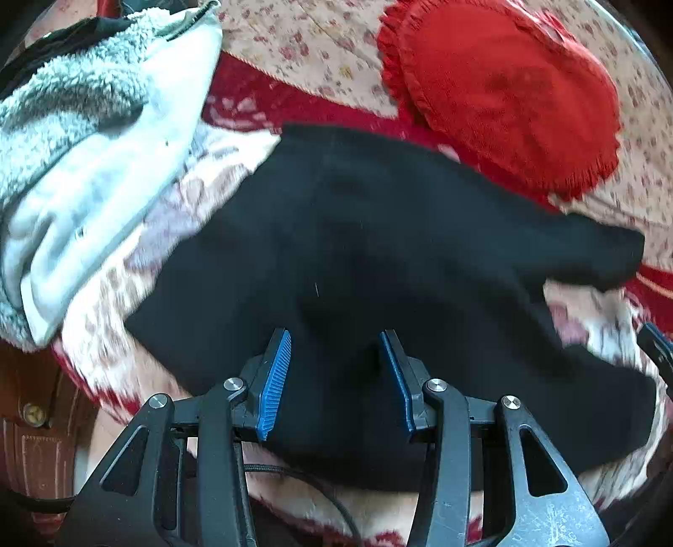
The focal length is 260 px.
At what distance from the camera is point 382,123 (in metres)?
0.273

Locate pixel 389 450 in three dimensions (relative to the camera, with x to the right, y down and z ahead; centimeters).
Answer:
(3.0, 9.2, 11.1)

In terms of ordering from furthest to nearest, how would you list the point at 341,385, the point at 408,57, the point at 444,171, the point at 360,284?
the point at 408,57 → the point at 444,171 → the point at 360,284 → the point at 341,385

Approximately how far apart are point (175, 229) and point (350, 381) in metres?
0.168

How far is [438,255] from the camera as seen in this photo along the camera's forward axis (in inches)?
6.03

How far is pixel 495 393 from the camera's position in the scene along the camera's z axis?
11.7 cm

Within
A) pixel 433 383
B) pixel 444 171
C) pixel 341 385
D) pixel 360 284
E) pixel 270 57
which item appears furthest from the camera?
pixel 270 57

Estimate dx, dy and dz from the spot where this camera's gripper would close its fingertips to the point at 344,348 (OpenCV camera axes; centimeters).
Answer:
(0.6, 0.5, 0.6)

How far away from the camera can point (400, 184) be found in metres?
0.185

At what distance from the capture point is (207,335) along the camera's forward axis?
0.424 ft

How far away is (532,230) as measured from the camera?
0.168m

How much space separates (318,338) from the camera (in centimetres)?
13.8

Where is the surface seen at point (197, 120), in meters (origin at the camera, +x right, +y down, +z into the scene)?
(-0.149, -0.171, 0.220)

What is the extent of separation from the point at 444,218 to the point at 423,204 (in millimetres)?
19

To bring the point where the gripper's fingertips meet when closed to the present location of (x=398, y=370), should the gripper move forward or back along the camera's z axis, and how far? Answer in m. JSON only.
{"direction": "back", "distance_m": 0.041}

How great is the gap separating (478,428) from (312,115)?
1.095 ft

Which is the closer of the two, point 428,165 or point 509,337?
point 509,337

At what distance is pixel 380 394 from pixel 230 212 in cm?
15.2

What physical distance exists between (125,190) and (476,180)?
319 mm

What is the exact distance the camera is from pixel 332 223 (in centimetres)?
17.0

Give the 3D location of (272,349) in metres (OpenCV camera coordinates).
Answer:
(-0.025, 0.031, 0.104)

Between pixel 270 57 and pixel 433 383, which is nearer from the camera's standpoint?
pixel 433 383

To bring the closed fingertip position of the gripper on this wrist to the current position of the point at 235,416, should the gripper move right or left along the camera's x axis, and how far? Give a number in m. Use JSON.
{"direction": "left", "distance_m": 0.029}

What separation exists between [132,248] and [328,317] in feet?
0.562

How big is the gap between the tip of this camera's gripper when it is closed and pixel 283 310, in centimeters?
3.4

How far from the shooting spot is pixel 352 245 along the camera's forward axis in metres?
0.162

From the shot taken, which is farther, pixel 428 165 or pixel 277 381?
pixel 428 165
